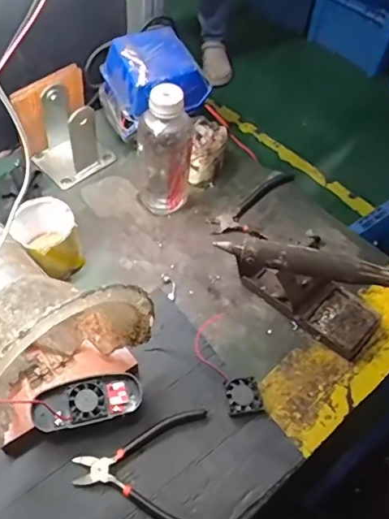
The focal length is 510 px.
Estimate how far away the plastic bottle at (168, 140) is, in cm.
67.1
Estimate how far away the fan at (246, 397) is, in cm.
57.0
